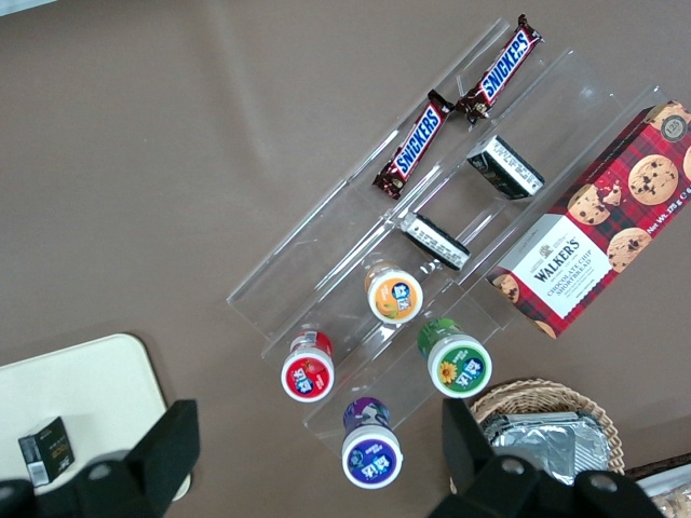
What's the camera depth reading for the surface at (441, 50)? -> roughly 545mm
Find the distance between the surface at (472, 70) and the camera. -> roughly 546mm
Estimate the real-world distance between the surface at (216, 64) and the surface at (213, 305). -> roughly 308mm
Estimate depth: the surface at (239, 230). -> roughly 561mm
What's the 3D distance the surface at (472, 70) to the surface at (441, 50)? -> roughly 47mm
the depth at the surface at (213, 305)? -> roughly 571mm
